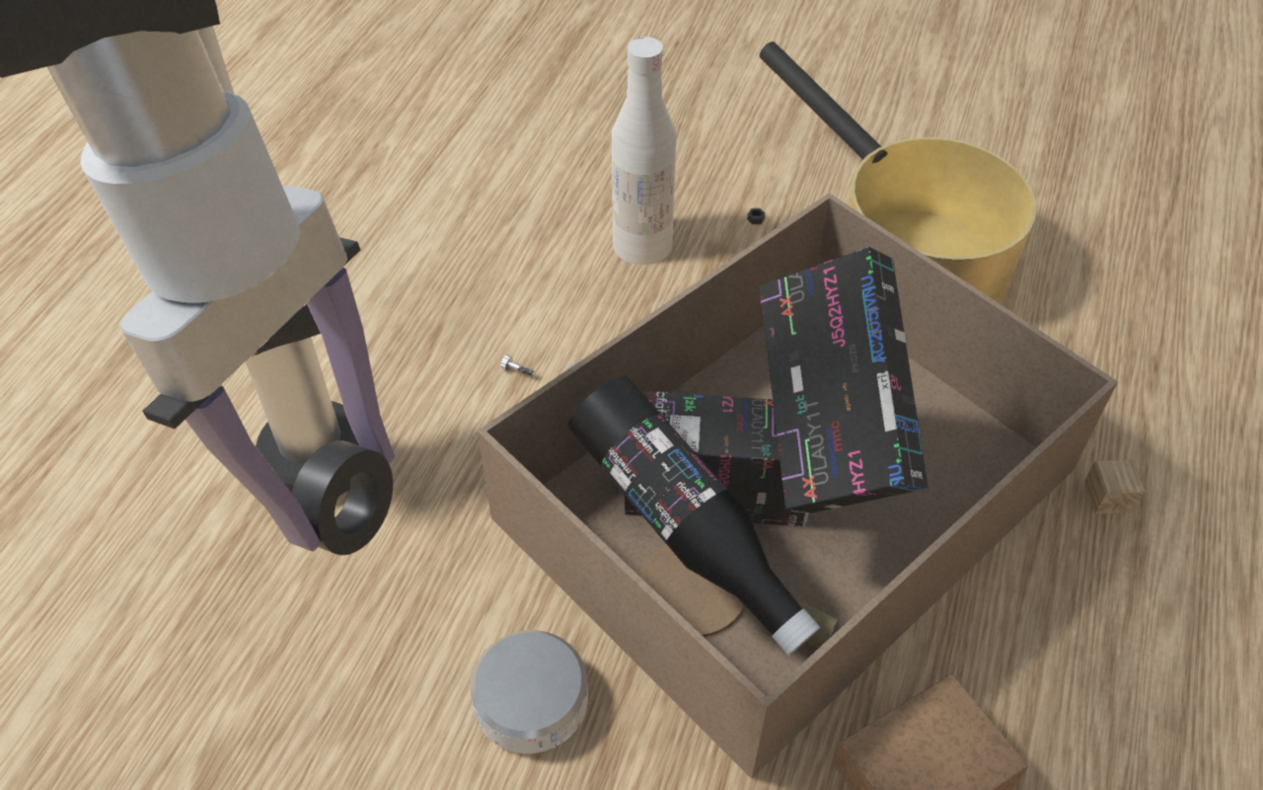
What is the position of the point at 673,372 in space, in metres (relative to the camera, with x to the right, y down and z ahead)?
(0.037, -0.020, 1.043)

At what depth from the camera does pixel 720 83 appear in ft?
4.457

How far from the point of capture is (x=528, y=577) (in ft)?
3.101

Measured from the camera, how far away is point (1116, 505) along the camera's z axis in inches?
38.36

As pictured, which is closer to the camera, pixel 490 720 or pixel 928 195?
pixel 490 720

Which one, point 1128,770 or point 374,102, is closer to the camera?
point 1128,770

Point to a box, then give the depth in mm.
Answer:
[842, 384], 856 mm

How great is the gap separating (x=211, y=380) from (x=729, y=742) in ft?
1.634

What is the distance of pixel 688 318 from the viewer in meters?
1.004

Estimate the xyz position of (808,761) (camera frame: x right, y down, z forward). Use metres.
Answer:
(0.128, 0.265, 0.849)

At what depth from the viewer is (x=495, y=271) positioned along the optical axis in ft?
3.821

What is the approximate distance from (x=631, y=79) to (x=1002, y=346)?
0.393 m

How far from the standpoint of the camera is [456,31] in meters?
1.423

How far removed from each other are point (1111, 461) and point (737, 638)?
35.1cm

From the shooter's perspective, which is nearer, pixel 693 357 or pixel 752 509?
pixel 752 509

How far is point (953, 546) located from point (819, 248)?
0.353 meters

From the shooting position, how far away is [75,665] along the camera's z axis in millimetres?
896

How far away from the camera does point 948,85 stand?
135.7 cm
